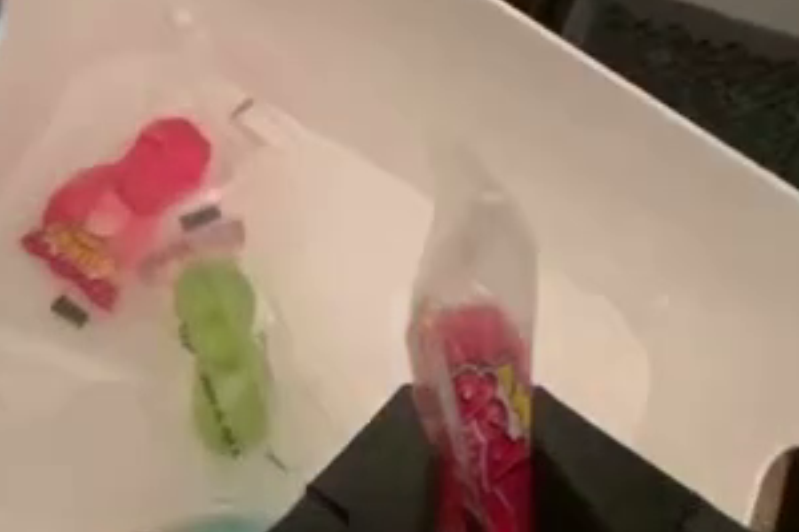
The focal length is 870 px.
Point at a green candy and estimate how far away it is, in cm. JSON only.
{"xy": [211, 291], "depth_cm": 20.7}
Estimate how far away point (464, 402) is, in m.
0.098
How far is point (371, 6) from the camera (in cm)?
17.8
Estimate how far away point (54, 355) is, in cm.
19.9
